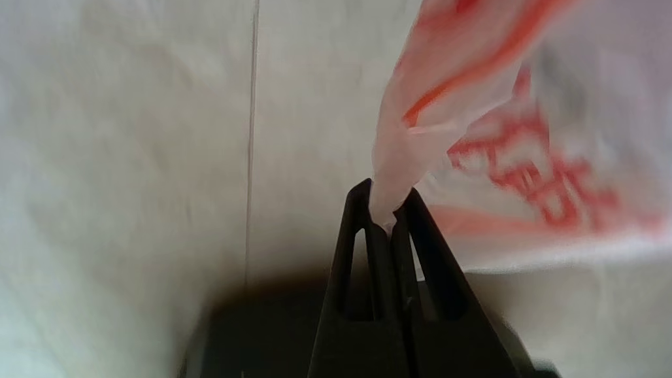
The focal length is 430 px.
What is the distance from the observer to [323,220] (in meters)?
0.511

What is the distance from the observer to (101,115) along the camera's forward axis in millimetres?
403

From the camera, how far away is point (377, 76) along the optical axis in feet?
1.288

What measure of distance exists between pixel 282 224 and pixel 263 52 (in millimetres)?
214

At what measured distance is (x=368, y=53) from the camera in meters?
0.377

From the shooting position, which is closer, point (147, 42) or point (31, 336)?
point (147, 42)

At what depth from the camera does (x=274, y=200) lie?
1.595 feet

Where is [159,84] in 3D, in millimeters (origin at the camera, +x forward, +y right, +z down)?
(386, -158, -93)

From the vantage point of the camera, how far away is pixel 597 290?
0.655 meters

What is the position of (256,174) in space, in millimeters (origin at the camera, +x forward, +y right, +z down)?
(460, -86, -15)

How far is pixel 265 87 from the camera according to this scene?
39.4 cm

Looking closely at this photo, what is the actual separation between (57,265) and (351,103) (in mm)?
432

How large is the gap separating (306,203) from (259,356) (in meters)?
0.173

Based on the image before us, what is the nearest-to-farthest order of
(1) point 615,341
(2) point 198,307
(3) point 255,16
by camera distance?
(3) point 255,16, (2) point 198,307, (1) point 615,341

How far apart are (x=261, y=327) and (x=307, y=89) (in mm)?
268

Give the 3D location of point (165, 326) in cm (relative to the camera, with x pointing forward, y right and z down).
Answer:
(64.1, -26.4, 21.1)

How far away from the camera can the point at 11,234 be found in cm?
49.8

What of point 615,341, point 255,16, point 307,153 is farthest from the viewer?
point 615,341

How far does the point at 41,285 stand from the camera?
562 mm

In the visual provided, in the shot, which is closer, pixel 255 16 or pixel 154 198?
pixel 255 16

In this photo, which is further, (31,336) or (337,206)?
(31,336)

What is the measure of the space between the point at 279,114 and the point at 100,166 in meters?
0.196
